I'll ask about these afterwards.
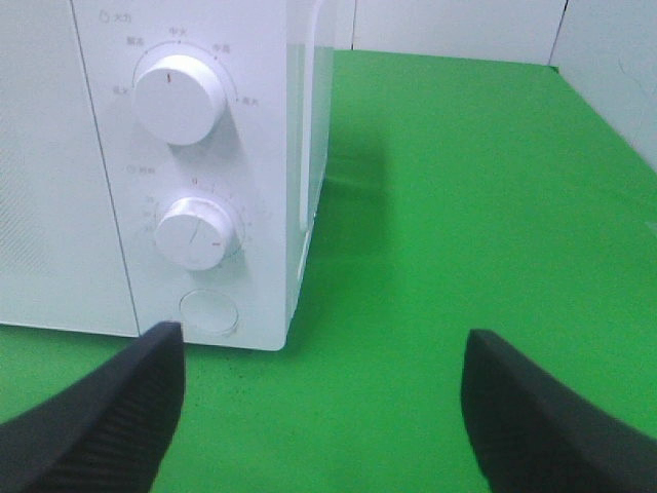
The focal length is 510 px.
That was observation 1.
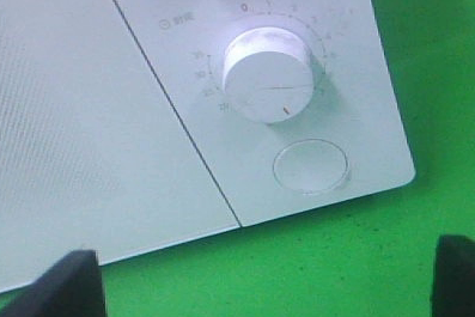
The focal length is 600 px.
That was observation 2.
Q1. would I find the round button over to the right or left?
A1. right

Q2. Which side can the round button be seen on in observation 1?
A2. left

